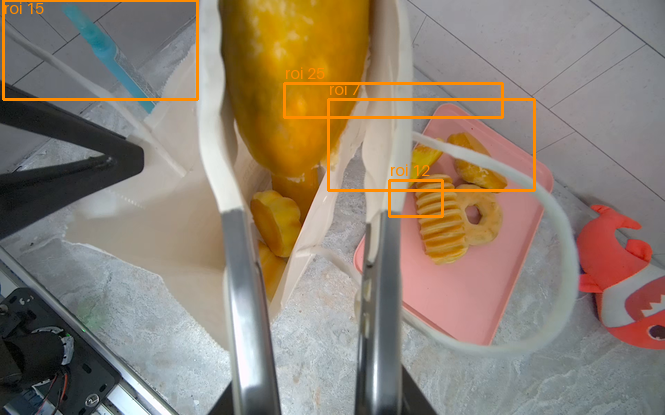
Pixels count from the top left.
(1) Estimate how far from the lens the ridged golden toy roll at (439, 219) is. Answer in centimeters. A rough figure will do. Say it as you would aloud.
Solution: Thirty-eight centimetres
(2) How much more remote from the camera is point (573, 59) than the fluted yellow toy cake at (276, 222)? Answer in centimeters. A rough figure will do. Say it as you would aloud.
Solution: Six centimetres
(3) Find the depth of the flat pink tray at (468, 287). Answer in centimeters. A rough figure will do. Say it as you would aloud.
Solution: Forty-one centimetres
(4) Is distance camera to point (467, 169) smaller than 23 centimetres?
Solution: No
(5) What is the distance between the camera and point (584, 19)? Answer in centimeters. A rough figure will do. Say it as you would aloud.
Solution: Thirty-two centimetres
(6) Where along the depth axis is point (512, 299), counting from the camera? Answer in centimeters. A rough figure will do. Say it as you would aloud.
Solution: Forty-two centimetres
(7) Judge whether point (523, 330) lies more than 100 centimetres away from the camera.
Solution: No
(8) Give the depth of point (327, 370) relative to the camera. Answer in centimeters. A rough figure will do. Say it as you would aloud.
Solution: Thirty-seven centimetres
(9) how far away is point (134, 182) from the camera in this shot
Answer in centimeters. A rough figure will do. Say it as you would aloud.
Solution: Sixteen centimetres
